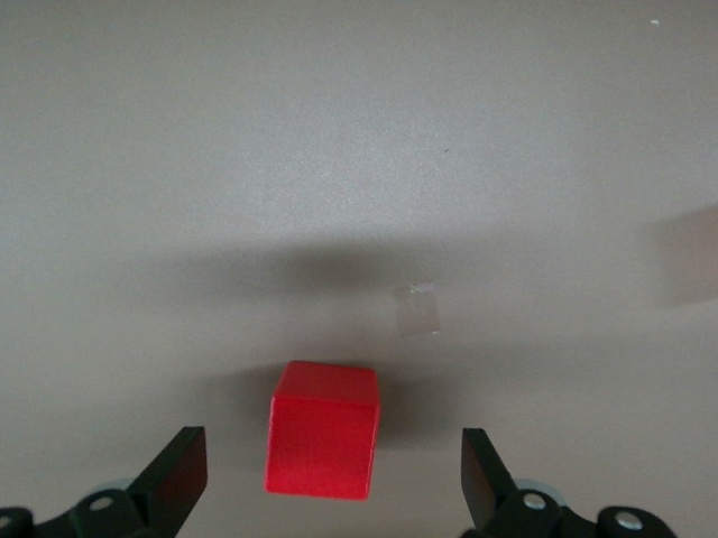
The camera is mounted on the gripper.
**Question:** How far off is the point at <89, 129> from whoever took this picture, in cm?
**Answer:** 22.3

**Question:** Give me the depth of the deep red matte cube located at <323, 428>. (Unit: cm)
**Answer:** 19.7

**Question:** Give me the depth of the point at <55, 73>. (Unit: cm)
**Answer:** 21.9

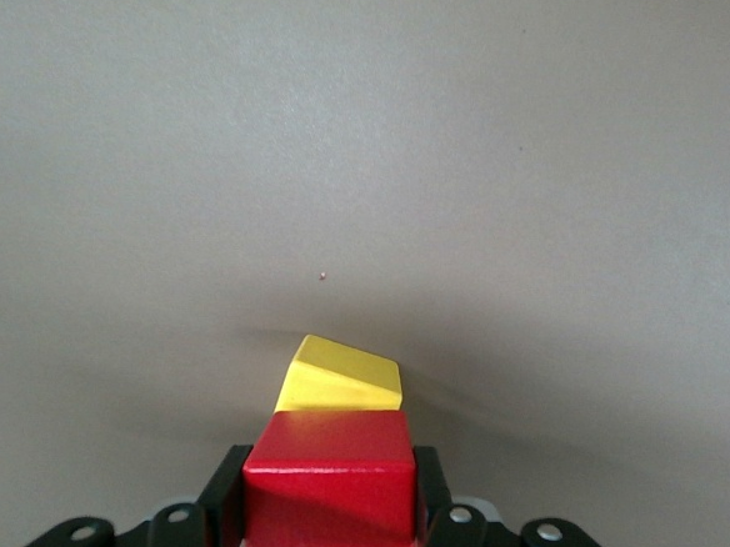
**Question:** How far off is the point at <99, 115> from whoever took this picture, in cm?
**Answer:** 23.7

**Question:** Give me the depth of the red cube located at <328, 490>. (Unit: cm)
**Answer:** 13.4

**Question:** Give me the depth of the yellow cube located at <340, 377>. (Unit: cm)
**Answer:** 20.5

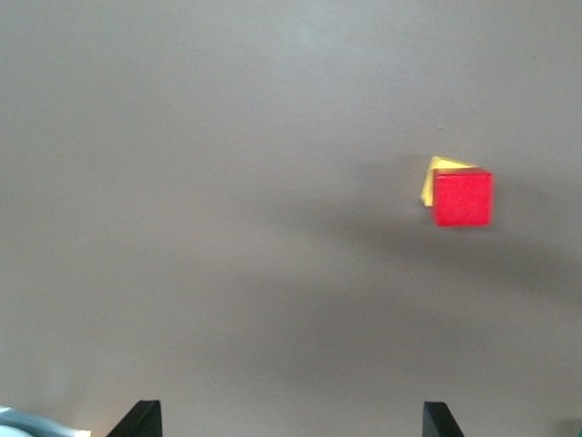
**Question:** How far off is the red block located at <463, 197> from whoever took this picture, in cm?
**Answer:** 39.7

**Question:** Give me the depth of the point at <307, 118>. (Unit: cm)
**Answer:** 50.1

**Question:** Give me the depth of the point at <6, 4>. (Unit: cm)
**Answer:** 52.6

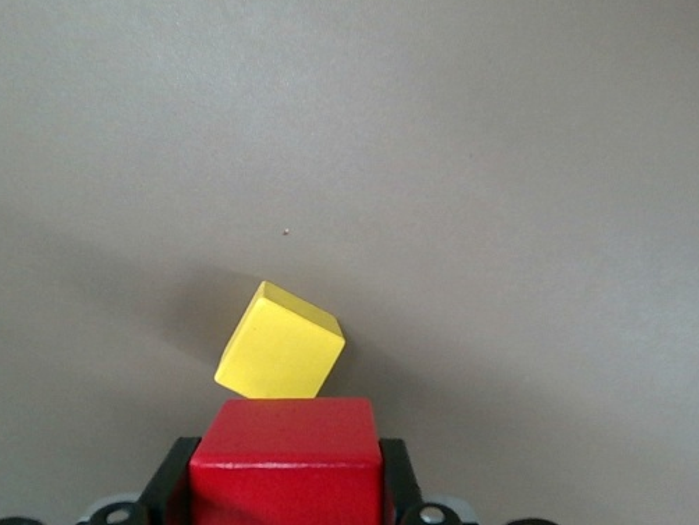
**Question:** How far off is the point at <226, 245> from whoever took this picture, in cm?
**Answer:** 30.5

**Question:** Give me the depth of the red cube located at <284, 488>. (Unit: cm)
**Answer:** 13.4

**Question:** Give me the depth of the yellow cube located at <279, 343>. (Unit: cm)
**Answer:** 26.9

